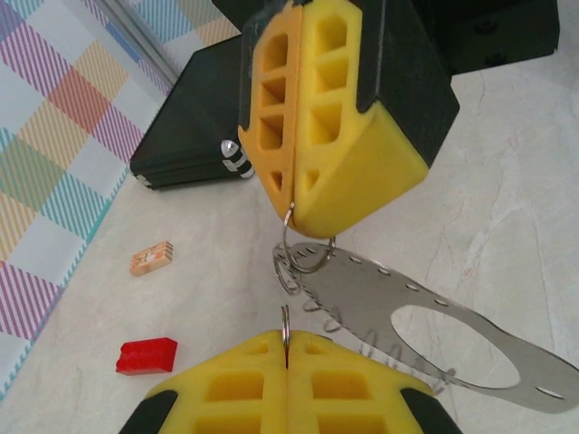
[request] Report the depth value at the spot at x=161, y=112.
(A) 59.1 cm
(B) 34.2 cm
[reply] A
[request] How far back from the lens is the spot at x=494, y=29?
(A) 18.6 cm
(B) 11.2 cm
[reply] B
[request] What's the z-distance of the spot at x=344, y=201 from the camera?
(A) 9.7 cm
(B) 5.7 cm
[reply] A
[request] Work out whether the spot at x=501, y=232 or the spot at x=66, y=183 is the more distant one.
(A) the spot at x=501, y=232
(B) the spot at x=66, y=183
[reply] B
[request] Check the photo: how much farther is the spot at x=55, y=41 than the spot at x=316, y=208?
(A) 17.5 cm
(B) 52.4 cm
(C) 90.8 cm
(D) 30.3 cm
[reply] B
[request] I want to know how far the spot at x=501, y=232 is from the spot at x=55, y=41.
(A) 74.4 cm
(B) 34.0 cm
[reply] A
